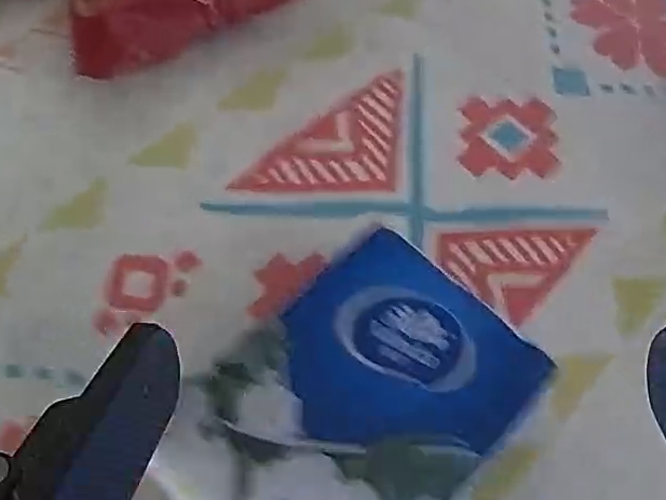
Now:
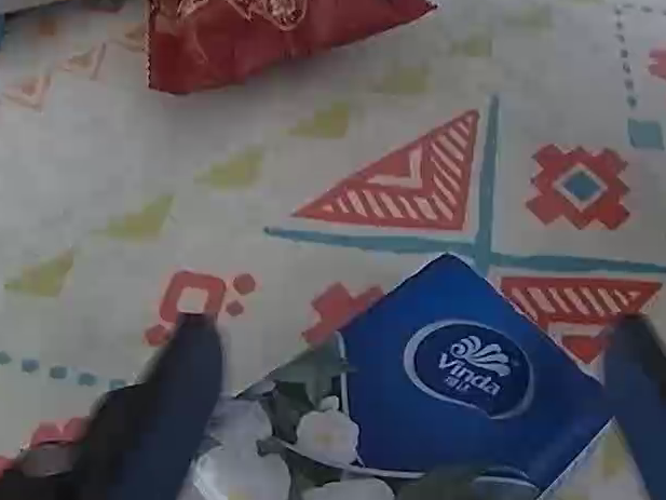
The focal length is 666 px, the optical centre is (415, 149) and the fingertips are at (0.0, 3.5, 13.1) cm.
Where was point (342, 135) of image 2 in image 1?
[271, 105]
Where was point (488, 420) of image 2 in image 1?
[429, 392]
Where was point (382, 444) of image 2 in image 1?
[326, 418]
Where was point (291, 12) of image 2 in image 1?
out of view
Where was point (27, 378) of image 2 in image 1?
out of view
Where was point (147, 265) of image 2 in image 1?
[89, 253]
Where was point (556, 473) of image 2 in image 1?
[495, 437]
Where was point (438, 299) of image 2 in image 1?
[374, 273]
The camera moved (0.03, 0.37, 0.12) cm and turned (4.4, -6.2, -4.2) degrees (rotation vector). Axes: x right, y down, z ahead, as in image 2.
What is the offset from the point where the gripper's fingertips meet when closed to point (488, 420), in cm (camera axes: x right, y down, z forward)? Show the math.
Same point in image 1: (429, 392)
Lens distortion: too large to triangulate
Estimated depth ~ 11.8 cm
Right of the camera ~ 1.4 cm
Down from the camera ~ 5.1 cm
Offset = (right, down, depth) - fingertips = (1.4, 5.1, 11.8) - (0.0, 3.5, 13.1) = (1.4, 1.6, -1.3) cm
If I closed now, would that point be between the fingertips? maybe
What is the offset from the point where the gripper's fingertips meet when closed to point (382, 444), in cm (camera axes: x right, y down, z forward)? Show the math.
Same point in image 1: (326, 418)
Lens distortion: too large to triangulate
Estimated depth ~ 11.3 cm
Right of the camera ~ -0.6 cm
Down from the camera ~ 5.4 cm
Offset = (right, down, depth) - fingertips = (-0.6, 5.4, 11.3) - (0.0, 3.5, 13.1) = (-0.6, 1.9, -1.8) cm
If I closed now, would that point be between the fingertips? maybe
